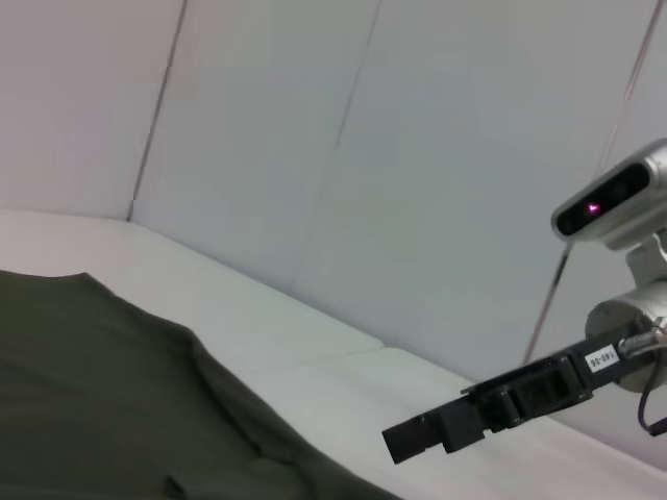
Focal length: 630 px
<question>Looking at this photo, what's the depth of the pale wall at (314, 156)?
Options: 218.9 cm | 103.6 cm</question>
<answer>103.6 cm</answer>
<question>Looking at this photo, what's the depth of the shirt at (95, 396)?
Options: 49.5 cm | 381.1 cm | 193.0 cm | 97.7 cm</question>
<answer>49.5 cm</answer>
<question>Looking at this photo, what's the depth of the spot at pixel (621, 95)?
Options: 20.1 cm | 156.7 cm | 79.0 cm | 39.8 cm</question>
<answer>79.0 cm</answer>
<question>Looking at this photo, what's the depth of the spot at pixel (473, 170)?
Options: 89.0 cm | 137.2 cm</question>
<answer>89.0 cm</answer>
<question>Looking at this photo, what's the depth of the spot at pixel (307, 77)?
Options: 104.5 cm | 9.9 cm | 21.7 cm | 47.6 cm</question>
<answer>104.5 cm</answer>
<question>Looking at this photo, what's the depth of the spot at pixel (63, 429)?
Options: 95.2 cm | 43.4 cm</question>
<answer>43.4 cm</answer>
